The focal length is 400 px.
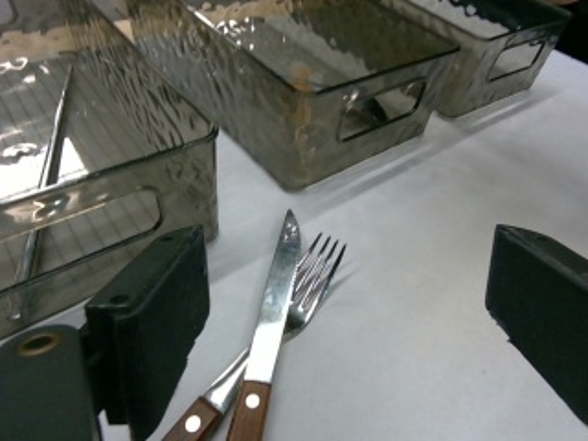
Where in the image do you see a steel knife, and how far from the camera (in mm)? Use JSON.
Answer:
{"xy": [272, 304], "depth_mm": 209}

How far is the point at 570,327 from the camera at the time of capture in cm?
7.0

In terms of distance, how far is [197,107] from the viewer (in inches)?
7.84

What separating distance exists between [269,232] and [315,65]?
0.23 metres

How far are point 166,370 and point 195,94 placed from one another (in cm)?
28.8

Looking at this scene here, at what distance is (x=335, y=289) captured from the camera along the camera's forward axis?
8.87 inches

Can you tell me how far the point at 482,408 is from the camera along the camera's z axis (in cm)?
18.6

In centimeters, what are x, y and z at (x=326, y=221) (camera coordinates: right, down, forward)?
(2.1, 0.1, 26.0)

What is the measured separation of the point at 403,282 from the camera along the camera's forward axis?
23.3 cm

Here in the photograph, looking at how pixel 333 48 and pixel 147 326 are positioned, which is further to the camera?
pixel 333 48

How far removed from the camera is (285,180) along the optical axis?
0.27m

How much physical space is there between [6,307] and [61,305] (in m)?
0.02

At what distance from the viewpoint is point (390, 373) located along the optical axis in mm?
194

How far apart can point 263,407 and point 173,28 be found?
27.8 cm

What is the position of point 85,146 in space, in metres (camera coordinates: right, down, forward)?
(-0.144, -0.052, 0.284)

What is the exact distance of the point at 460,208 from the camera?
0.919 ft

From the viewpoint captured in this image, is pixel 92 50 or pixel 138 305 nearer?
pixel 138 305

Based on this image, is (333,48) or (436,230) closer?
(436,230)
